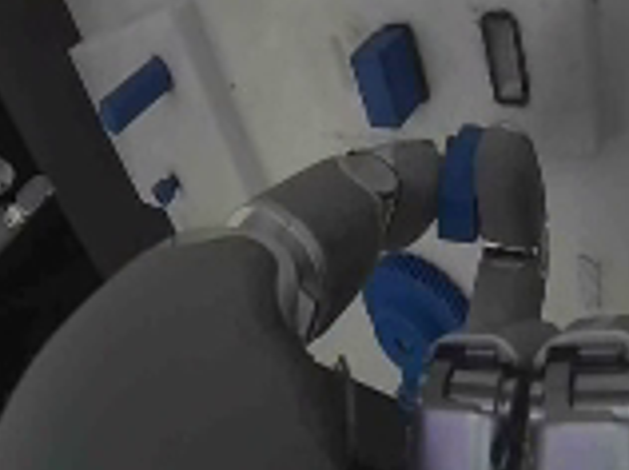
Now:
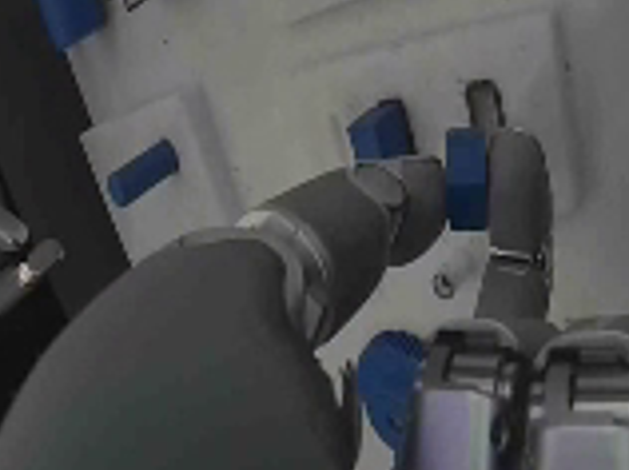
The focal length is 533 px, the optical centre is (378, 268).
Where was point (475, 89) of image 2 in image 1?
[492, 20]
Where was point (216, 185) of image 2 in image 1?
[214, 104]
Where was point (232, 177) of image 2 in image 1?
[230, 95]
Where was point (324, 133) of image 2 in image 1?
[325, 57]
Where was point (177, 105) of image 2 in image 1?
[167, 20]
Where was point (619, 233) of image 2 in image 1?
out of view
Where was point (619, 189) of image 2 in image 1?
out of view
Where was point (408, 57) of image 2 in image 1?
out of view
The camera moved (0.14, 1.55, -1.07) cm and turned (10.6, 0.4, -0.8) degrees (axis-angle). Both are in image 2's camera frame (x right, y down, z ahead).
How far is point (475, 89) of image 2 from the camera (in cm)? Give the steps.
In image 1: (492, 20)
Lens distortion: too large to triangulate
Estimated depth ≈ 15.8 cm
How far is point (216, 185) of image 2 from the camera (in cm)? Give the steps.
In image 1: (214, 104)
Lens distortion: too large to triangulate
Estimated depth ≈ 26.4 cm
